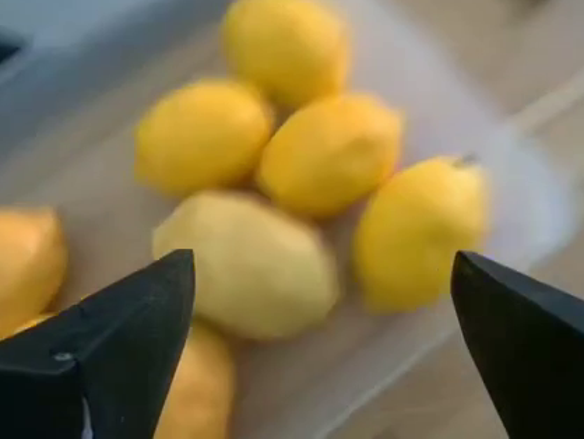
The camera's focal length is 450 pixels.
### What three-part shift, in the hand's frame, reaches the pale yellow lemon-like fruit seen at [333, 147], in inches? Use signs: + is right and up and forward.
(0.3, 0.4, 3.3)

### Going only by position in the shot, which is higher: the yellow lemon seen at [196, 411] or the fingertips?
the fingertips

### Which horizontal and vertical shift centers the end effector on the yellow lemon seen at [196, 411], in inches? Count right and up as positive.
(-1.7, -3.1)

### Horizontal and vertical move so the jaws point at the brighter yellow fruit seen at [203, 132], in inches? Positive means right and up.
(-1.8, 0.5)

